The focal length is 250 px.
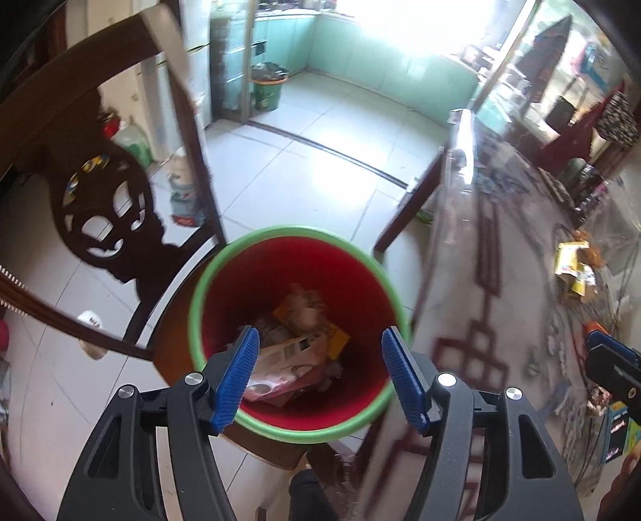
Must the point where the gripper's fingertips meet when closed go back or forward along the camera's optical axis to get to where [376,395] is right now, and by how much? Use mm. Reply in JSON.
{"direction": "forward", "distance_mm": 96}

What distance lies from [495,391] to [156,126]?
0.599m

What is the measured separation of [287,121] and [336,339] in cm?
161.6

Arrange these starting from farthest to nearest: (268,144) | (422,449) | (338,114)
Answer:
(338,114) → (268,144) → (422,449)

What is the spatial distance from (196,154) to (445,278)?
0.413 meters

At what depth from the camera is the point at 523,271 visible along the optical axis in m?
0.259

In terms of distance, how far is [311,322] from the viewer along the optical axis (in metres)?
0.384

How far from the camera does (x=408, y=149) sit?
1621 millimetres

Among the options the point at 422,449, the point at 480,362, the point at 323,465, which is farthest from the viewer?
the point at 323,465

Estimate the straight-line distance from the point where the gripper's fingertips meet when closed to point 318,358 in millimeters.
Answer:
235

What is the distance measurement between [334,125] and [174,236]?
1.319 m

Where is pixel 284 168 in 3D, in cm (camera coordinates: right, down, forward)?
(-20.4, -55.6, 126.8)

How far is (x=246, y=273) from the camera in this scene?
30.7cm

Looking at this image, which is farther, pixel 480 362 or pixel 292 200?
pixel 292 200

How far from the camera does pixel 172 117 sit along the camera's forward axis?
0.297 m

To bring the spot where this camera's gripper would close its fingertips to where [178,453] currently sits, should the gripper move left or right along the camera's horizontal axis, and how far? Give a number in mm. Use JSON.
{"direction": "left", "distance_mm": 36}

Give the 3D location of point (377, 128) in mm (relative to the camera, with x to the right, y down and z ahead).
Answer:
(438, -1105, 1671)

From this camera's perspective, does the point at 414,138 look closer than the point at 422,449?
No

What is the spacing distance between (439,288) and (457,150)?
33.4 centimetres

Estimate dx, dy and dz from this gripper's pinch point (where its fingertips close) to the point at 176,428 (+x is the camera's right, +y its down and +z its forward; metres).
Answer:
(-0.040, 0.009, -0.082)

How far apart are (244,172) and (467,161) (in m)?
1.127

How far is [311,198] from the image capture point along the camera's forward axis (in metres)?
1.201

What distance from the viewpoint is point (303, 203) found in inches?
46.32

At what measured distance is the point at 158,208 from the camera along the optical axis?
1.016 meters

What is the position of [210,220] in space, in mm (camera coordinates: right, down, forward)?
(-236, -104, 483)

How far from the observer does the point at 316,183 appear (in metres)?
1.256

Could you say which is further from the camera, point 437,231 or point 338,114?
point 338,114
